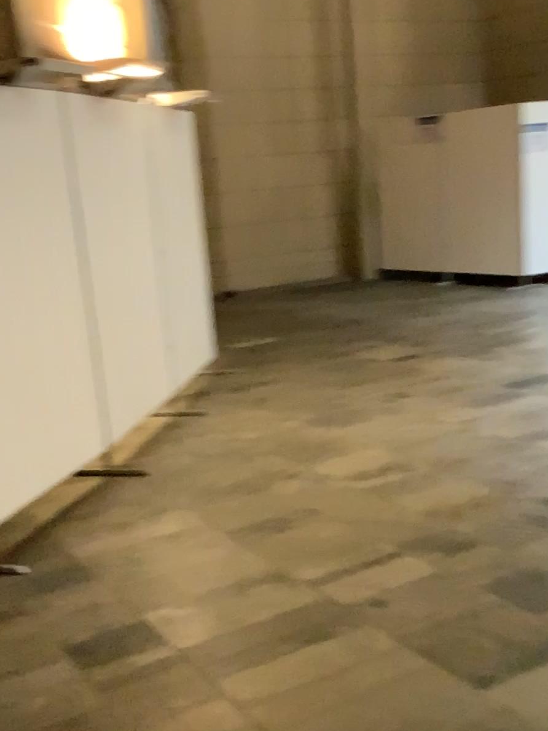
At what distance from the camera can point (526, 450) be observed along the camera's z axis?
4.91 m

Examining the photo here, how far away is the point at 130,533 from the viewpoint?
4.31 meters

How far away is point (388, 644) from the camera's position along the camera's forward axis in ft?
10.3

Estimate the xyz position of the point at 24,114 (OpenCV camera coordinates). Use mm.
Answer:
(-1103, -1110, 4455)

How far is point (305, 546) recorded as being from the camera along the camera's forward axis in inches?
157

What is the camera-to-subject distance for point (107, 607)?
11.8ft

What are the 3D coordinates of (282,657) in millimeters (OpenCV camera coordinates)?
(26, 931, 3113)

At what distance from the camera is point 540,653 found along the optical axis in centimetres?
298

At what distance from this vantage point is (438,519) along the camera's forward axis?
164 inches

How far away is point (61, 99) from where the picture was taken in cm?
476

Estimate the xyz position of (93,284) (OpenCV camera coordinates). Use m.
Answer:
(-0.91, -0.41, 5.05)

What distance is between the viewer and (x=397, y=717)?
2.71 metres
